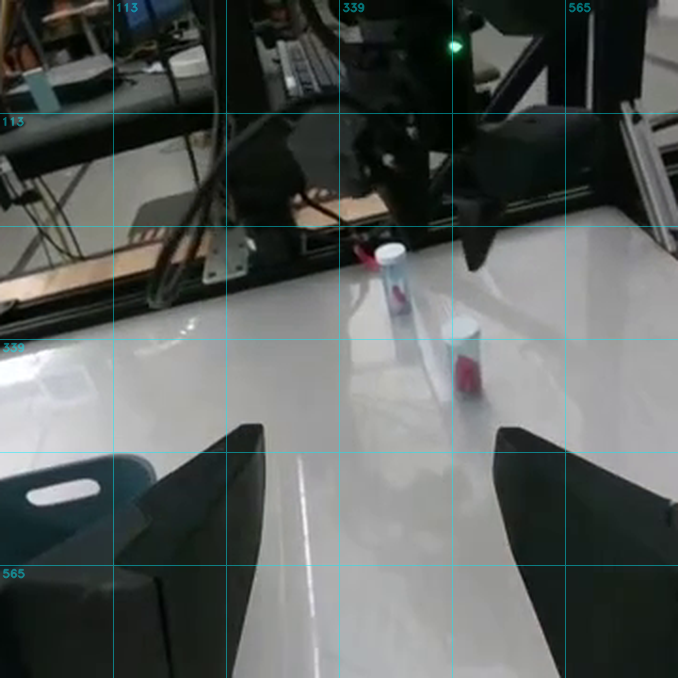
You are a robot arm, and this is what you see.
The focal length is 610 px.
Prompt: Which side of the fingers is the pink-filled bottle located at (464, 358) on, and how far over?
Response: 8.6 centimeters right

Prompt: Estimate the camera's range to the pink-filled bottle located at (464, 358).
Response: approximately 43.3 centimeters

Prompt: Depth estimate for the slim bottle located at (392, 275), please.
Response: approximately 53.9 centimeters

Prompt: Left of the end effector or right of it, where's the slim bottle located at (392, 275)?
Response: right

